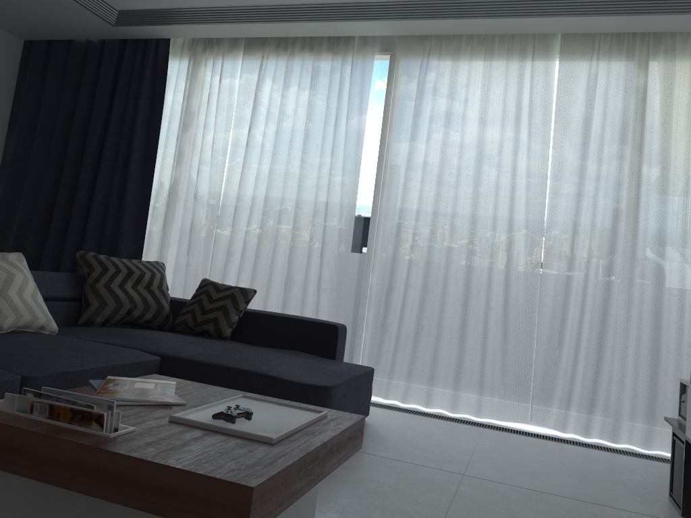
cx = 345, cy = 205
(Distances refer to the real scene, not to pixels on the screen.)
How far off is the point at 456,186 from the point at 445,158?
0.21 meters

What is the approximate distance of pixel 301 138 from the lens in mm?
4568

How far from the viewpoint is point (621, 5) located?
137 inches

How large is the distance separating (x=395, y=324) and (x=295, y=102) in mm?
1833

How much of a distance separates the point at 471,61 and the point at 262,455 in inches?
133

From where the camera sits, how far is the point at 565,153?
3.86 m

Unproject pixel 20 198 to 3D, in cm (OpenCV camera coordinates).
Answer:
(-283, -6, 520)

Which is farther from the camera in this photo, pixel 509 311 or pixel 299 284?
pixel 299 284

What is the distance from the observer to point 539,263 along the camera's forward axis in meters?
3.81

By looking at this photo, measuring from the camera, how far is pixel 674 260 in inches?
142

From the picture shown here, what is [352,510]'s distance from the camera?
2.00 meters

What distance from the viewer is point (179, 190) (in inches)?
189

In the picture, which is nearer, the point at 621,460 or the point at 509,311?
the point at 621,460

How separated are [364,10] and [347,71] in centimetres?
60

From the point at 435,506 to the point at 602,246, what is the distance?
2.21 m

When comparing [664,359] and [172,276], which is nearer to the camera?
[664,359]

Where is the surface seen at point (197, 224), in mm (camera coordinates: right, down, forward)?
(-1160, 150, 4668)

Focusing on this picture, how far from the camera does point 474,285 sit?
391 centimetres

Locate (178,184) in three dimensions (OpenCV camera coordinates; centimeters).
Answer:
(-134, -17, 479)

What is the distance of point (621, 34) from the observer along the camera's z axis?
3.89 metres

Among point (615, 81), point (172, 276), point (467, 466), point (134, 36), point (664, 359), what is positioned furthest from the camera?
point (134, 36)

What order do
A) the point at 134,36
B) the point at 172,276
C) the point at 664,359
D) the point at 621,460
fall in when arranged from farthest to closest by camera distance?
1. the point at 134,36
2. the point at 172,276
3. the point at 664,359
4. the point at 621,460

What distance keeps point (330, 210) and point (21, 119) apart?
3.01 meters
